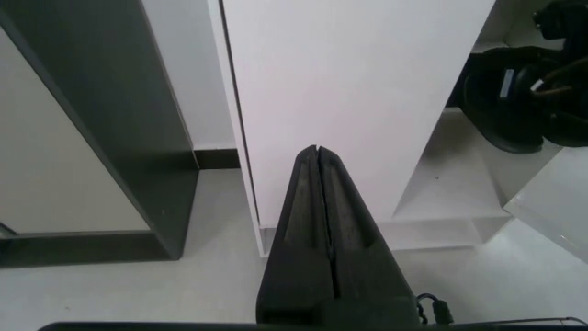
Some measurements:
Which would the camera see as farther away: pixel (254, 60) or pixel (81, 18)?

Looks like pixel (81, 18).

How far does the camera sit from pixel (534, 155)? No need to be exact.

Pixel (534, 155) sits about 48 centimetres away.

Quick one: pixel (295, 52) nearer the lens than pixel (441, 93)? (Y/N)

Y.

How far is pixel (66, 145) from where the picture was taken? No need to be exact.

Maybe 37 centimetres.

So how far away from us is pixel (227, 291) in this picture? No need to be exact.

It's about 60 centimetres away.

